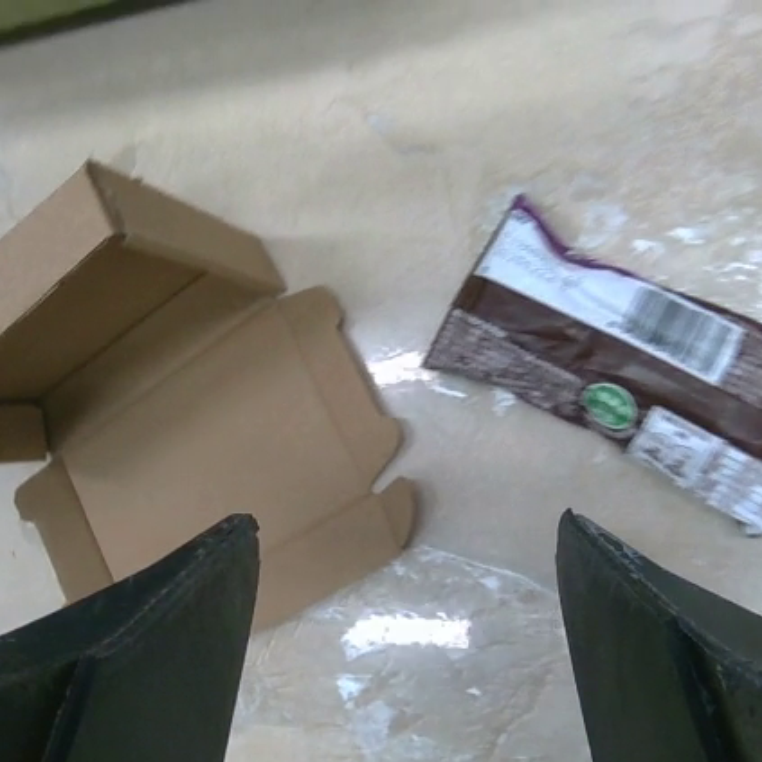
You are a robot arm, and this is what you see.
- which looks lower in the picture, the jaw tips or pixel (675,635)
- pixel (675,635)
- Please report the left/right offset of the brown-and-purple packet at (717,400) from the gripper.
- 0.084 meters to the right
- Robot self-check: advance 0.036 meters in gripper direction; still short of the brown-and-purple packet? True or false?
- true
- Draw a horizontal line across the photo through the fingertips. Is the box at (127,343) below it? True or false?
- false
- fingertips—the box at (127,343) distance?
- 0.189 meters
